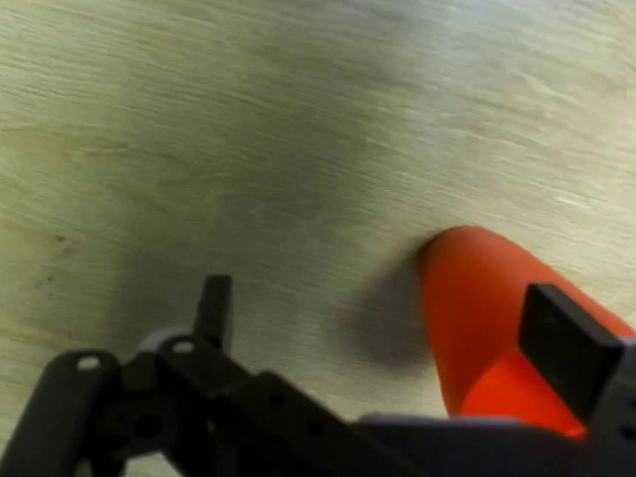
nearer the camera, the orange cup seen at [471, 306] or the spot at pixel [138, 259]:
the orange cup seen at [471, 306]
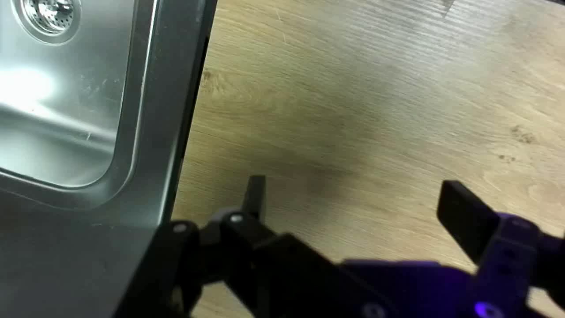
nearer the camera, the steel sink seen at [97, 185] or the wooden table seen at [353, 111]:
the wooden table
